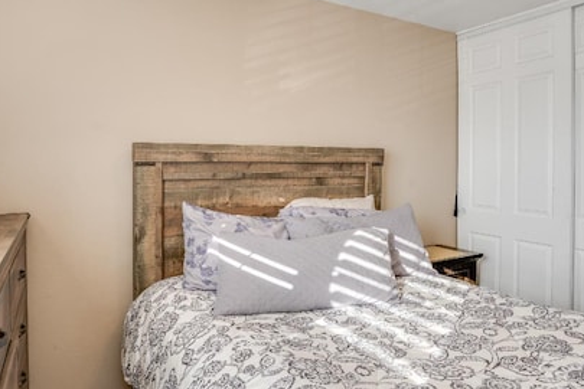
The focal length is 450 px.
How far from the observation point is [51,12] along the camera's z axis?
2.14m

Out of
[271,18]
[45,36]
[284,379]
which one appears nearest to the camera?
[284,379]

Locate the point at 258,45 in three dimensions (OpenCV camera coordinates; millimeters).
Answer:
(-199, -904, 2669)

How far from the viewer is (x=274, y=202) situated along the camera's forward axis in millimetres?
2721

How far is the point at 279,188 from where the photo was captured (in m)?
2.75

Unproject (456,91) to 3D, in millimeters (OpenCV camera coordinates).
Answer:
(1318, -830, 3515)

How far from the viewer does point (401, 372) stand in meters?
1.32

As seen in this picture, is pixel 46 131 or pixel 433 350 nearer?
pixel 433 350

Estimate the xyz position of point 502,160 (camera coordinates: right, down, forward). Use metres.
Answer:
(1.55, -0.25, 3.24)

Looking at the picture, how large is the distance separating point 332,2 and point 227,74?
0.92 meters

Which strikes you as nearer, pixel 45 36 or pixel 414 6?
pixel 45 36

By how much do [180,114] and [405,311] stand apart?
5.06ft

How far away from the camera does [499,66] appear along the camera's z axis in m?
3.22

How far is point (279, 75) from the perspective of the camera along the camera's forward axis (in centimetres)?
275

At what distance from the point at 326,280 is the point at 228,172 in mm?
985

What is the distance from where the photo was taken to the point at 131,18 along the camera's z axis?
232 cm

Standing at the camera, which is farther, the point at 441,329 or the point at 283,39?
the point at 283,39

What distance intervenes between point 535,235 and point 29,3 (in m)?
3.28

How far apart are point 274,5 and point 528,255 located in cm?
240

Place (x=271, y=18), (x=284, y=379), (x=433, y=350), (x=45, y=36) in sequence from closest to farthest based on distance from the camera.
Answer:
(x=284, y=379)
(x=433, y=350)
(x=45, y=36)
(x=271, y=18)

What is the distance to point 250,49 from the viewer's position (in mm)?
2644

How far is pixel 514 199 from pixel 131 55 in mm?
2680

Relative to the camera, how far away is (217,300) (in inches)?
71.2
